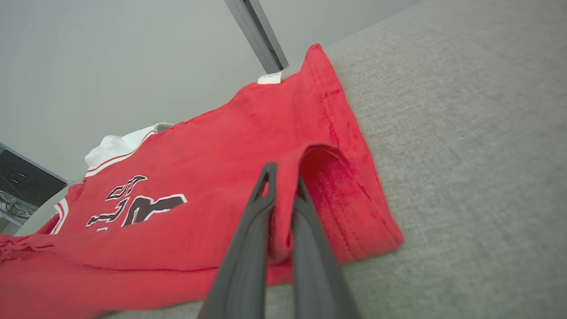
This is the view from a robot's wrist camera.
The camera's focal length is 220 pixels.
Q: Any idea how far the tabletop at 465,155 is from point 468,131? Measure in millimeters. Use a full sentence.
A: The distance of the tabletop at 465,155 from point 468,131 is about 15 mm.
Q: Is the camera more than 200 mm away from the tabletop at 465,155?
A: No
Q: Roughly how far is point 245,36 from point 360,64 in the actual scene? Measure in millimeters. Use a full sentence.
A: The straight-line distance between point 245,36 and point 360,64 is 415 mm.
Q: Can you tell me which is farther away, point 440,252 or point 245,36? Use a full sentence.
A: As for point 440,252 and point 245,36, the farther away is point 245,36.
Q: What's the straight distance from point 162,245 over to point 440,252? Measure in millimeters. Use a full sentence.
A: A straight line from point 162,245 to point 440,252 would be 145 mm long.
